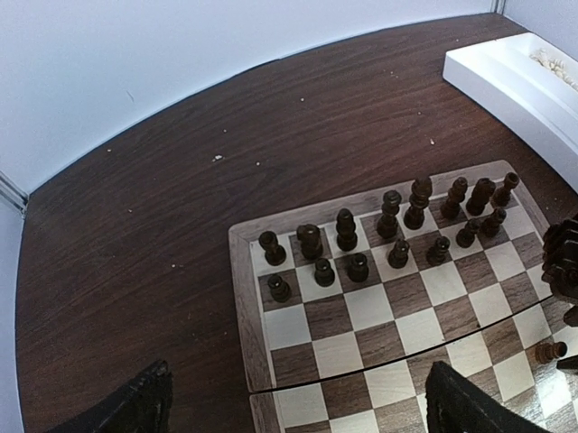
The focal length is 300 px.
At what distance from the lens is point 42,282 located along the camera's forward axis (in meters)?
0.301

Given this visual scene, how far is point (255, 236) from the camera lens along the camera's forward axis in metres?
0.257

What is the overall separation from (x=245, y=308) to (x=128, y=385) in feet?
0.510

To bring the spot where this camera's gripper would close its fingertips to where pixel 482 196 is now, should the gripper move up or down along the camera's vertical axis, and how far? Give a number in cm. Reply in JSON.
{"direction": "up", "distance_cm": 7.6}

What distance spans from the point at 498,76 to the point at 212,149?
0.428m

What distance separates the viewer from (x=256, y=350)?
207 millimetres

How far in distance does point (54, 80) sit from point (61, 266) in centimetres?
28.9

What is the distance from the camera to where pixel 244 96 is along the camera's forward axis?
0.413 meters

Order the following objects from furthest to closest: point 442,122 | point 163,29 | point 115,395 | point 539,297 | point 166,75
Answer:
point 166,75
point 163,29
point 442,122
point 539,297
point 115,395

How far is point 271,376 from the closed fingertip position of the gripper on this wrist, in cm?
11.7

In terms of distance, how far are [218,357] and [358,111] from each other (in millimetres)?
317

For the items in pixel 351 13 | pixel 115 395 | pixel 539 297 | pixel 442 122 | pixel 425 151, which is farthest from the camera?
pixel 351 13

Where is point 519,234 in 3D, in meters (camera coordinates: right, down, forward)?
(0.194, 0.009, 0.217)

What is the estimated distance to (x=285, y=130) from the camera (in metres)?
0.357

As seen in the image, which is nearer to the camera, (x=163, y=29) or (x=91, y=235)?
(x=91, y=235)

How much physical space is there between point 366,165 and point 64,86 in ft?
1.538

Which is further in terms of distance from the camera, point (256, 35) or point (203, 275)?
point (256, 35)

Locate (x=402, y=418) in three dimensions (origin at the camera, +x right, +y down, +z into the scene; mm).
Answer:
(70, 129, 167)

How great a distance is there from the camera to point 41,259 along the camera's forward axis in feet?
1.054

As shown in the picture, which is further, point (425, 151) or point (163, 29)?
point (163, 29)

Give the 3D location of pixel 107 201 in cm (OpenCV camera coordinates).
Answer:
(-25.4, -3.2, 35.1)

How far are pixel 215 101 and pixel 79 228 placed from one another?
10.54 inches

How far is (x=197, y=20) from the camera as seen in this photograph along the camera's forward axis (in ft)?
1.239

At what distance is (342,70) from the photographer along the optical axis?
412 millimetres

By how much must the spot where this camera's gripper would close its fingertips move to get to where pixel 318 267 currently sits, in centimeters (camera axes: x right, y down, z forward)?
(1.3, -2.4, 11.5)

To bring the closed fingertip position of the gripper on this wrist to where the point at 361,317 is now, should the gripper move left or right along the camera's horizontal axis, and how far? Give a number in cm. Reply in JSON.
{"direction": "right", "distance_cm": 4.5}

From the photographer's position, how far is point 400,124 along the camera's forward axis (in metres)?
0.336
